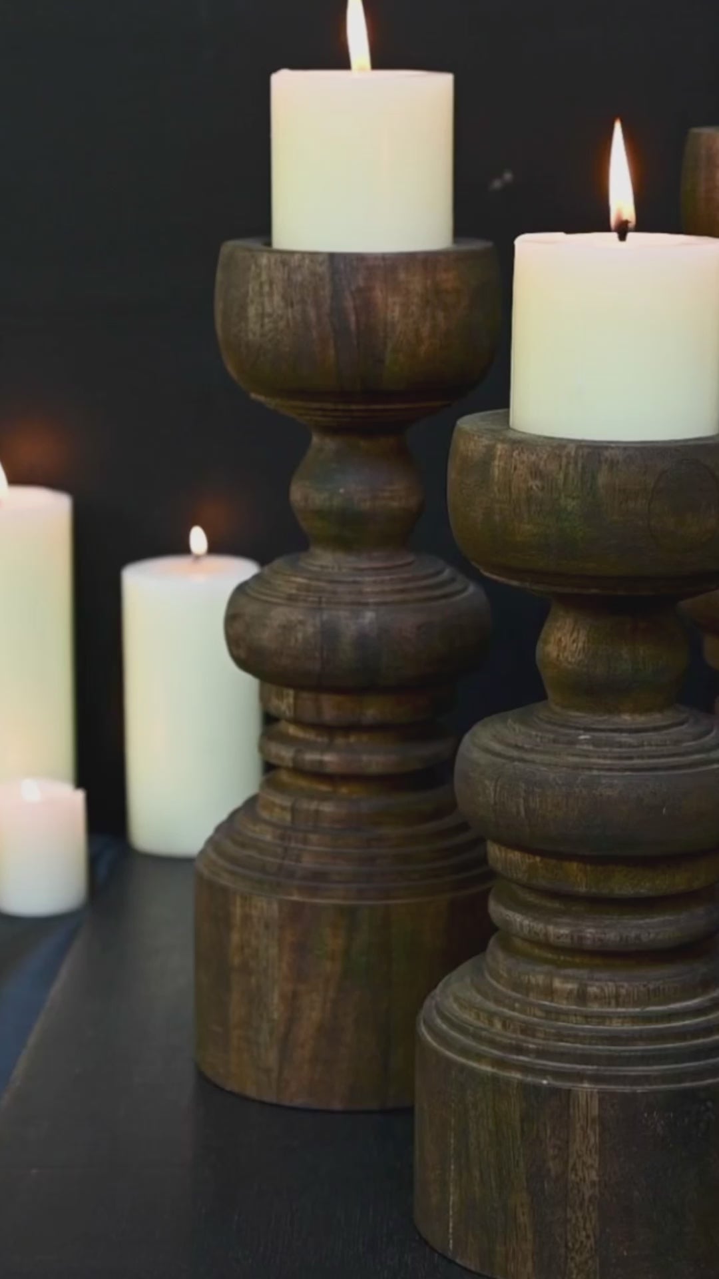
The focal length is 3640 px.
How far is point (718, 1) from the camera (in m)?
1.81
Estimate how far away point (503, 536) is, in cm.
130.1
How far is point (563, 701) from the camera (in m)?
1.34
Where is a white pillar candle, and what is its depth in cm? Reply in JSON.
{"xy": [186, 701], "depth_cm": 184.2}
